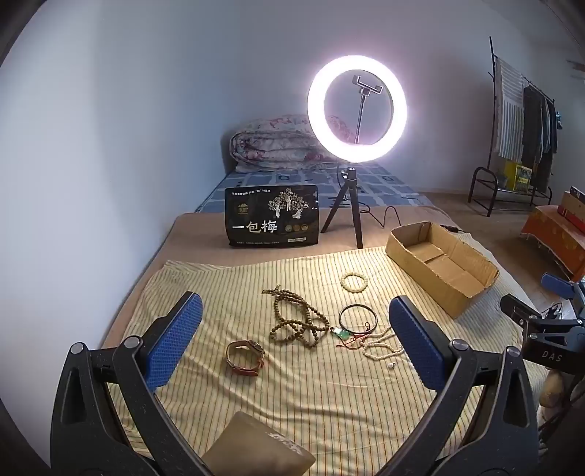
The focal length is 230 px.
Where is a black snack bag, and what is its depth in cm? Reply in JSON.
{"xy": [267, 215], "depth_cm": 55.4}
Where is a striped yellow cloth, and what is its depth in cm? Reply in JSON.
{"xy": [350, 409], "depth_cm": 22.4}
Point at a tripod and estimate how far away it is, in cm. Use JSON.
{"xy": [350, 175], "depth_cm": 53.3}
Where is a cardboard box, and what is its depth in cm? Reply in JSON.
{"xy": [448, 268], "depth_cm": 45.0}
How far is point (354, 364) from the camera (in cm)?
28.7
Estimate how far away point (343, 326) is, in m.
0.351
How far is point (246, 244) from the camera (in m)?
0.581
